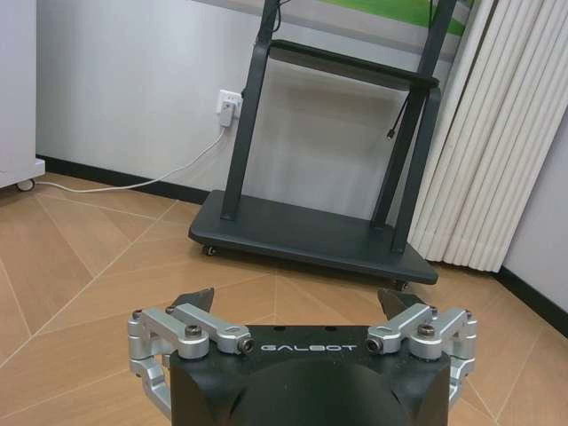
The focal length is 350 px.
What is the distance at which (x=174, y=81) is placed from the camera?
1.214 meters

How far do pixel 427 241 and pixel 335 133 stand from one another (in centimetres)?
50.1

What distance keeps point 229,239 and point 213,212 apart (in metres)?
0.176

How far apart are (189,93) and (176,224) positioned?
475 millimetres

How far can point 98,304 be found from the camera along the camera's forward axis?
2.199ft

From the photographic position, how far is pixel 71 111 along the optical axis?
1252 millimetres

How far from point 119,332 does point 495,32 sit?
1.257m

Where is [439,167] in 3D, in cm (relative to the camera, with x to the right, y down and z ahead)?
(52.9, -15.8, 114.3)

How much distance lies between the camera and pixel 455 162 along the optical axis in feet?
3.712

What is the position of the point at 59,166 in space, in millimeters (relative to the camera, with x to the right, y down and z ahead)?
(-832, -184, 1307)

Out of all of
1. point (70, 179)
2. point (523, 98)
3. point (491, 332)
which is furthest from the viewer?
point (70, 179)

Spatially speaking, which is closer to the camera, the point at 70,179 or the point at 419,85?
the point at 419,85

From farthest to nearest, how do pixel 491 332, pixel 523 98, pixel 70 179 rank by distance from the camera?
1. pixel 70 179
2. pixel 523 98
3. pixel 491 332

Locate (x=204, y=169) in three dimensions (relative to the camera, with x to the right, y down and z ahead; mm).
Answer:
(-282, -170, 1308)

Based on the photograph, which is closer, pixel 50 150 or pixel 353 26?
pixel 353 26

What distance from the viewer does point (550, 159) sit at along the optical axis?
113.7 centimetres

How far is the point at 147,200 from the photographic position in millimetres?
1264

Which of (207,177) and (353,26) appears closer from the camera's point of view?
(353,26)

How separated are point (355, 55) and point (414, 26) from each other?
0.706 ft

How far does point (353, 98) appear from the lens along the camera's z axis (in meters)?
1.218

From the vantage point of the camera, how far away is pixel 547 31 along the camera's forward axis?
1.016 metres

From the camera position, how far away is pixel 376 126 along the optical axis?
124.6cm

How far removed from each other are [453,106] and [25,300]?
4.025ft
